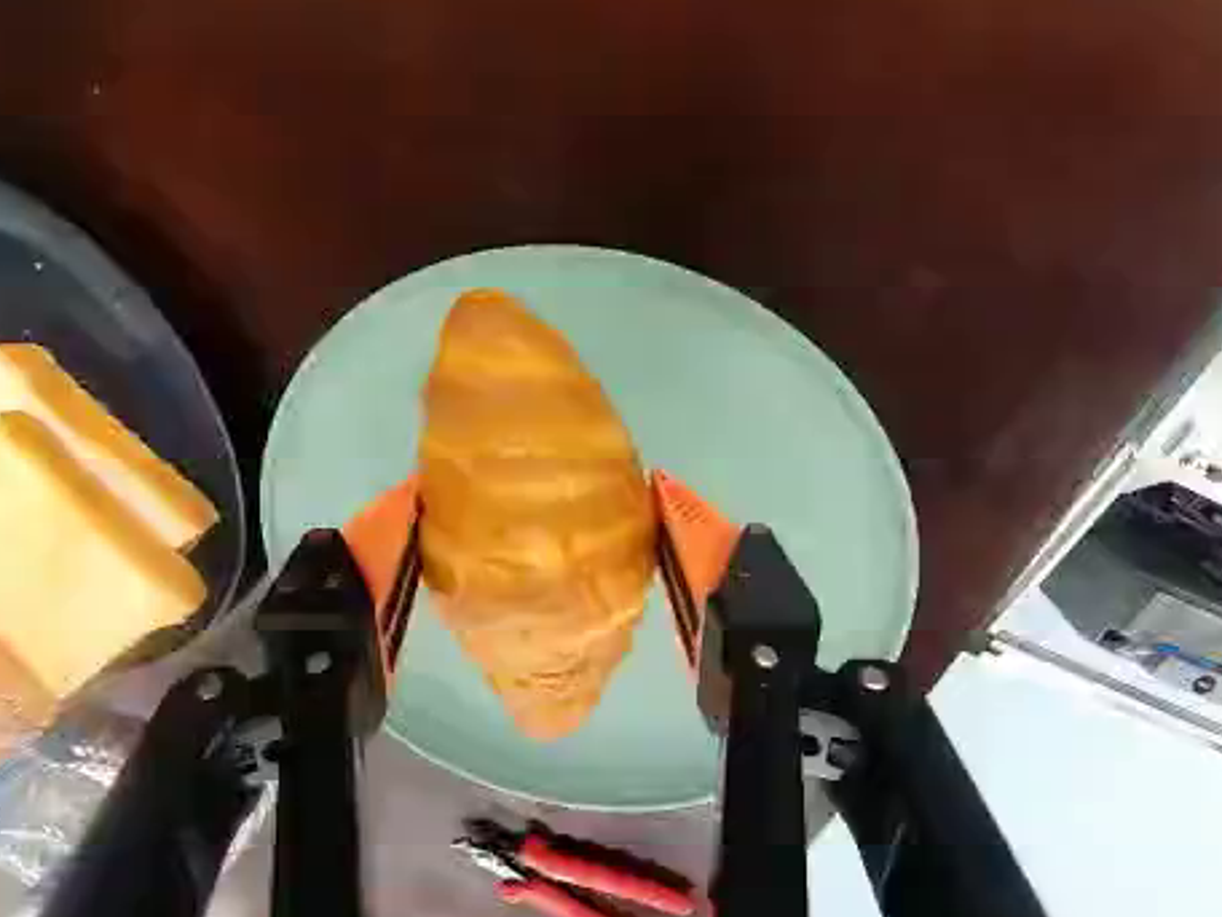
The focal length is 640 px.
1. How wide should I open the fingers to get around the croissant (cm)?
That'd be about 6.1cm.
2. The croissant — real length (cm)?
About 12.1cm.
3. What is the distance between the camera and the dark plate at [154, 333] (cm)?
25.4cm from the camera.
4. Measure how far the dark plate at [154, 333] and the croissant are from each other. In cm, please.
Looks like 19.0cm.
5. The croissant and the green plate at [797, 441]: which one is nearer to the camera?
The croissant is nearer.
